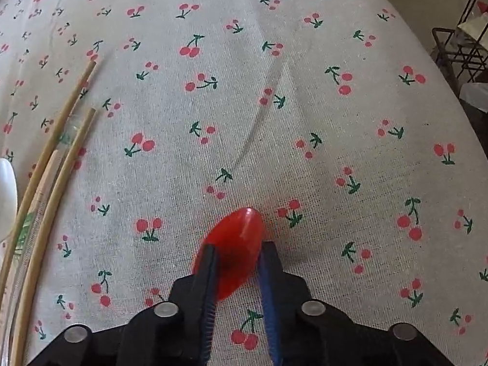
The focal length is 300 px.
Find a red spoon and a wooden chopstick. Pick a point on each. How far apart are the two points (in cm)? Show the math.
Red spoon: at (237, 236), depth ≈ 11.4 cm
Wooden chopstick: at (32, 278), depth ≈ 13.4 cm
Offset in the image plane ≈ 12.3 cm
Depth offset = 13.4 - 11.4 = 2.0 cm
Straight-line distance = sqrt(offset in the image plane^2 + depth offset^2) = sqrt(12.3^2 + 2.0^2) = 12.5 cm
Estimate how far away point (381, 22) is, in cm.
14.6
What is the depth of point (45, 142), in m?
0.16
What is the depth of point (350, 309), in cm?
11.0
